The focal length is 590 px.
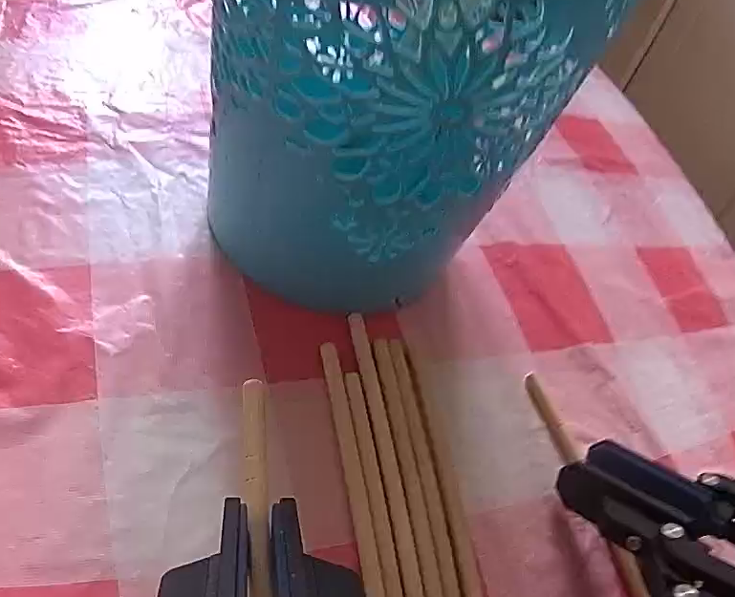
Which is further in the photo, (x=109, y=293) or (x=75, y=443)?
(x=109, y=293)

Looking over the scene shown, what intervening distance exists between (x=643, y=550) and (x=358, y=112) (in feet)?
0.489

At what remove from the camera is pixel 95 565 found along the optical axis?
13.5cm

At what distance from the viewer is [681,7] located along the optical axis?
82.4cm

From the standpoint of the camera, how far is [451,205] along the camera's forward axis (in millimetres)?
172

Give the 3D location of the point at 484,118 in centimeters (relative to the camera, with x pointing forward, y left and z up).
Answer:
(14.1, -3.0, 4.5)

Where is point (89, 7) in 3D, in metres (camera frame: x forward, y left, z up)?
(0.295, 0.156, 0.182)

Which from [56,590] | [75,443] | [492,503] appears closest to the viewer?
[56,590]

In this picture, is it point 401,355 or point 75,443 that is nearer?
point 75,443

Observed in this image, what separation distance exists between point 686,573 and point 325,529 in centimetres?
11.0

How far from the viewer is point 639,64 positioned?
0.948m

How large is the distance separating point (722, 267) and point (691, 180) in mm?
668

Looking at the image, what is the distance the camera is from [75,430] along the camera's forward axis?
0.514 feet

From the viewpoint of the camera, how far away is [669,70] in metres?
0.889

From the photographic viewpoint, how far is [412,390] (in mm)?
202

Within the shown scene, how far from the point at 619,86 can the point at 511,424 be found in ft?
3.345

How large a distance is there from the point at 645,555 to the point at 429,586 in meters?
0.069

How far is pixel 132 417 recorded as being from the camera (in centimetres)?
16.5

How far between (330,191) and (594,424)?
0.141m

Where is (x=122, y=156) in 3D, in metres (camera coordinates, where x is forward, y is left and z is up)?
(0.230, 0.101, 0.063)

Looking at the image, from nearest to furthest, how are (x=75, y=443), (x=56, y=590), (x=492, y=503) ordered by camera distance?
(x=56, y=590) < (x=75, y=443) < (x=492, y=503)

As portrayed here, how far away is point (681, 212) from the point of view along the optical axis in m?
0.349

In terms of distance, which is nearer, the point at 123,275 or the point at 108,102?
the point at 123,275
